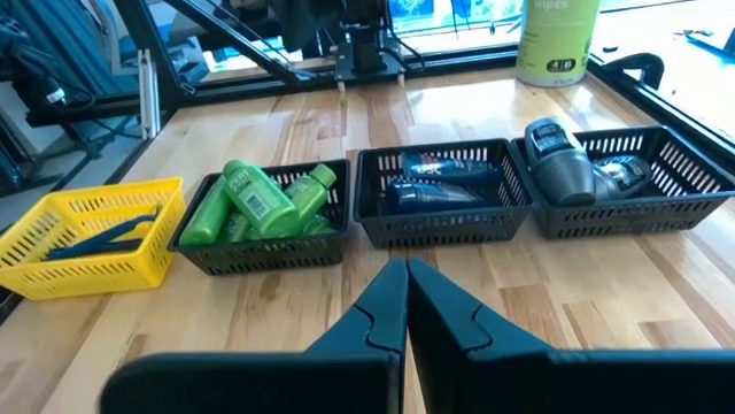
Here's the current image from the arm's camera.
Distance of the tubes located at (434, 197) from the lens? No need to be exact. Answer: approx. 34 centimeters
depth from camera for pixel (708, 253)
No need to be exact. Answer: approx. 31 centimeters
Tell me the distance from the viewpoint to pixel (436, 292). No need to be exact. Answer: approx. 8 centimeters
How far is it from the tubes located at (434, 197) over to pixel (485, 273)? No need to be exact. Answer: approx. 8 centimeters
